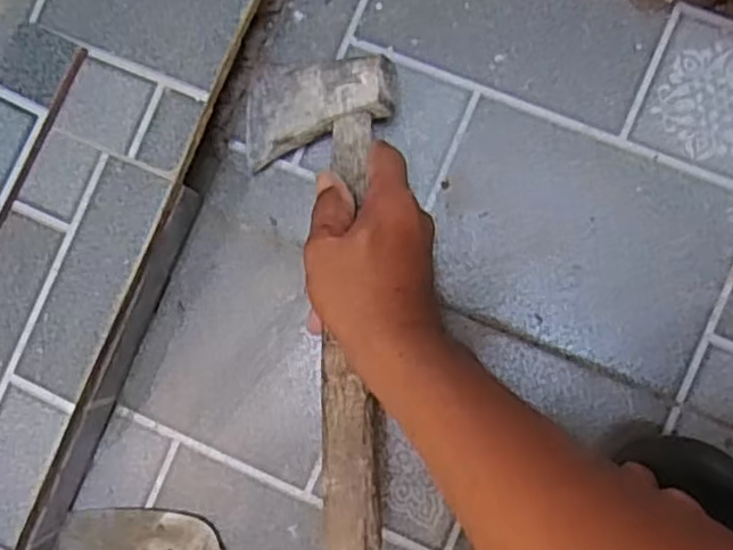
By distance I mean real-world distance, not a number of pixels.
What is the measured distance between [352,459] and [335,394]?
1.54 inches

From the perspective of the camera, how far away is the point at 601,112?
0.50 metres

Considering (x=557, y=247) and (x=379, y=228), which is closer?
(x=379, y=228)

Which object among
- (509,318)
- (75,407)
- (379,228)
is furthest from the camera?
(509,318)

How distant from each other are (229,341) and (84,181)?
0.476ft

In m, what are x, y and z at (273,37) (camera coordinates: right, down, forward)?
(-0.067, -0.170, 0.520)

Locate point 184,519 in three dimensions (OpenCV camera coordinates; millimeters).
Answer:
(-126, 169, 498)

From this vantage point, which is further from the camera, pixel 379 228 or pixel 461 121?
pixel 461 121

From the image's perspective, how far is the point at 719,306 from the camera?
0.49 metres

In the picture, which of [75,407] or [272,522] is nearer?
[75,407]

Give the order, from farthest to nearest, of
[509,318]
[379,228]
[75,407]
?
[509,318]
[75,407]
[379,228]

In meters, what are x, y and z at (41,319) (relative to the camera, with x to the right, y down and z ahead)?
(-0.207, 0.028, 0.455)

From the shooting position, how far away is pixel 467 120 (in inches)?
19.98

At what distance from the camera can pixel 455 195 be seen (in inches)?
19.87

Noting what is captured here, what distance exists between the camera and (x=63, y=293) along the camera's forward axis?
0.46 m

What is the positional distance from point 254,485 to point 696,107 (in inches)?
15.48

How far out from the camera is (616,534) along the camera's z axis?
0.930ft

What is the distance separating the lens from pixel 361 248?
0.40 metres

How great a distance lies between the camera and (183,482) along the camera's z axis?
503 mm

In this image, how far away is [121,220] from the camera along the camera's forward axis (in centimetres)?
45.6

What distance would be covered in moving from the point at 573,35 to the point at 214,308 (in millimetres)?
312

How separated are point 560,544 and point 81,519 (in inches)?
13.97

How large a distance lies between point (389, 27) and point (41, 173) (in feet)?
0.84
